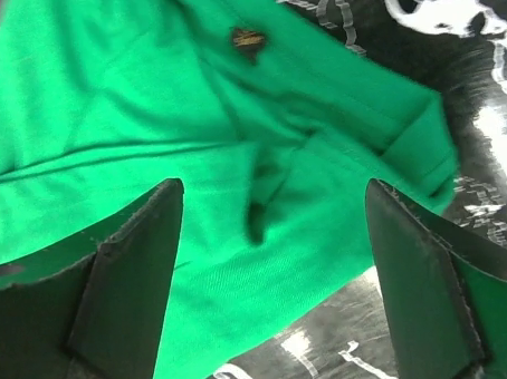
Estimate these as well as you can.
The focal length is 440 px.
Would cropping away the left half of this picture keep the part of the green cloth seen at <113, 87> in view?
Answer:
No.
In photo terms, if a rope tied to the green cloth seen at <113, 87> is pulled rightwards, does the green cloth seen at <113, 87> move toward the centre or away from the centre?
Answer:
Toward the centre.
